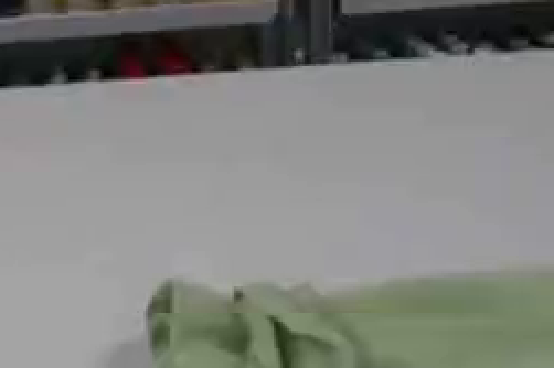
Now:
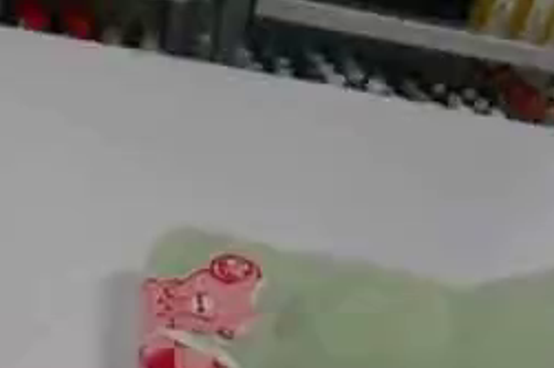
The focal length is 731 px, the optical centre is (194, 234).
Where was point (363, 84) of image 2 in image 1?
[465, 54]
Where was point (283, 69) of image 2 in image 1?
[379, 59]
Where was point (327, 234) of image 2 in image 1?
[451, 200]
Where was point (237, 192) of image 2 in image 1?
[353, 181]
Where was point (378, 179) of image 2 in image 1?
[494, 137]
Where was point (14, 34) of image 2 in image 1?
[117, 88]
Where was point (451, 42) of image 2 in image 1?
out of view
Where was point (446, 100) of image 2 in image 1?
out of view
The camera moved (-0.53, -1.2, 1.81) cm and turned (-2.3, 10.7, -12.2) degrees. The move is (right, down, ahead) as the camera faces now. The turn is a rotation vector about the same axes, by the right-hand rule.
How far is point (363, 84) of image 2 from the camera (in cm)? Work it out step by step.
Same point in image 1: (465, 54)
Lens distortion: small
Corrected for the turn = (465, 54) rotated by (2.3, -10.7, 12.2) degrees = (354, 78)
Parallax in x = 354 - 363 = -9 px, too small to triangulate
Estimated depth: about 142.5 cm
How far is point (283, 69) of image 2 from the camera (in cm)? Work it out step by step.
Same point in image 1: (379, 59)
Lens distortion: small
Corrected for the turn = (379, 59) rotated by (2.3, -10.7, 12.2) degrees = (275, 62)
Parallax in x = 275 - 283 = -8 px, too small to triangulate
Estimated depth: about 145.2 cm
